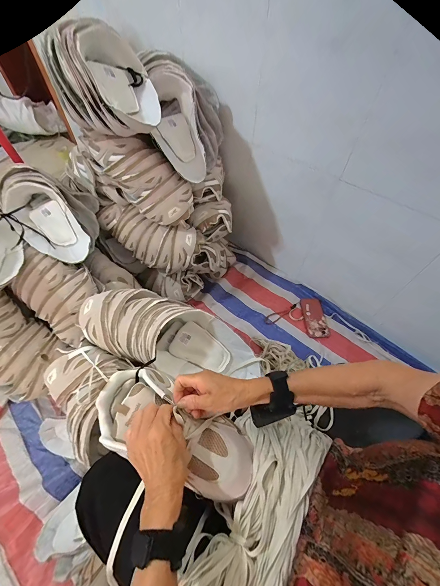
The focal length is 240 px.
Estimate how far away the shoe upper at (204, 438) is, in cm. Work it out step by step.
Edges: (99, 394), (252, 470)
Actual size parallel to the image plane ≈ 26.2 cm
Apparent size = √((252 - 99)² + (470 - 394)²) = 171 px
Distance = focal length × actual size / apparent size = 240 × 26.2 / 171 = 36.8 cm
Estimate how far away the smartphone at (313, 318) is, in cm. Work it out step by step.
Edges: (307, 298), (320, 338)
Actual size parallel to the image plane ≈ 15.8 cm
Apparent size = √((320 - 307)² + (338 - 298)²) = 42 px
Distance = focal length × actual size / apparent size = 240 × 15.8 / 42 = 90.3 cm
